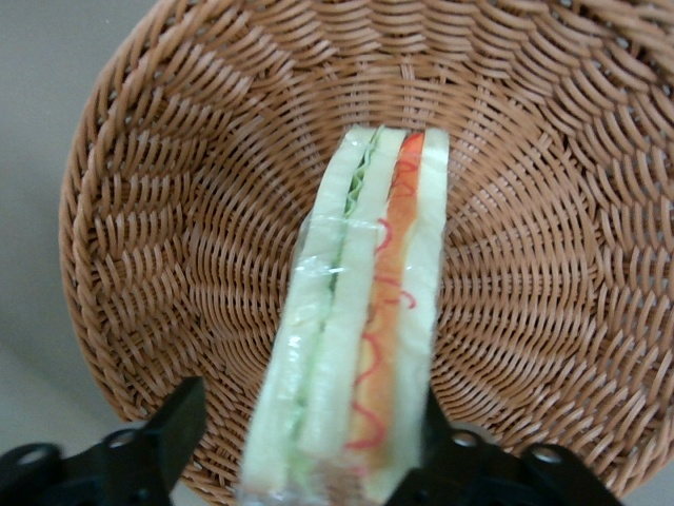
[request] I want to know how far pixel (455, 284) is from the camera.
[a] 0.8 inches
[b] 3.9 inches
[c] 8.5 inches
[d] 1.8 inches
[reply] c
[request] I want to know how far pixel (141, 451) is from the camera.
[a] 6.4 inches
[b] 2.6 inches
[c] 4.1 inches
[reply] c
[request] I want to know how far pixel (384, 251) is from the camera.
[a] 20.0 inches
[b] 5.7 inches
[c] 10.6 inches
[reply] b
[request] I want to know how far pixel (522, 302) is from the camera.
[a] 8.4 inches
[b] 5.1 inches
[reply] a
[request] I want to know how far pixel (163, 291) is from the camera.
[a] 8.9 inches
[b] 5.2 inches
[c] 3.0 inches
[reply] a
[request] I want to know how far pixel (497, 329) is from the camera.
[a] 8.6 inches
[b] 18.0 inches
[c] 78.8 inches
[d] 37.7 inches
[reply] a
[request] Length of the straight line joining pixel (522, 302) and pixel (497, 329)?
[reply] 0.8 inches
[request] Depth of pixel (177, 103) from the viewer?
[a] 2.3 inches
[b] 4.0 inches
[c] 7.1 inches
[reply] c
